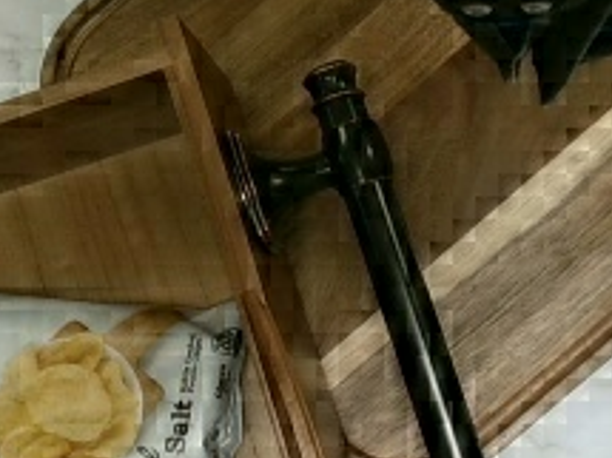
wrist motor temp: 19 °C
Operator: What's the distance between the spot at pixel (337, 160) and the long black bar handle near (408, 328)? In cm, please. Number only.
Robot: 7.8
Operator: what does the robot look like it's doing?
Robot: It looks like it's opening or closing a drawer by its handle.
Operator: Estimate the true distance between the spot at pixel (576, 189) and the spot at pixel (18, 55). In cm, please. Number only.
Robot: 30.3
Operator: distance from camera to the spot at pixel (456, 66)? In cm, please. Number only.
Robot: 43.9
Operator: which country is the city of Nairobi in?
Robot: Nairobi is in Kenya.
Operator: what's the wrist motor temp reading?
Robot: The wrist motor is at 19 °C.
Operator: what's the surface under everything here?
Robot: wooden boards on a pale countertop
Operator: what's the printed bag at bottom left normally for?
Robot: holding snack chips
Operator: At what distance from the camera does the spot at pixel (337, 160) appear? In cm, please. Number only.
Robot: 37.8
